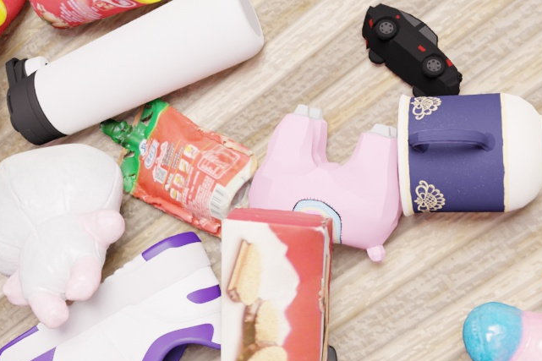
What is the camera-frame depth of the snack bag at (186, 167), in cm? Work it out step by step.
Edges: (100, 123), (234, 198)
Physical span across the view ≈ 13.0 cm
Apparent span = √((234 − 100)² + (198 − 123)²) = 154 px
Focal length ≈ 780 px
Distance = focal length × physical span / apparent span = 780 × 13.0 / 154 = 65.8 cm
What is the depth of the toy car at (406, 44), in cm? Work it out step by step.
Edges: (364, 17), (459, 91)
Physical span across the view ≈ 9.0 cm
Apparent span = √((459 − 364)² + (91 − 17)²) = 120 px
Distance = focal length × physical span / apparent span = 780 × 9.0 / 120 = 58.5 cm
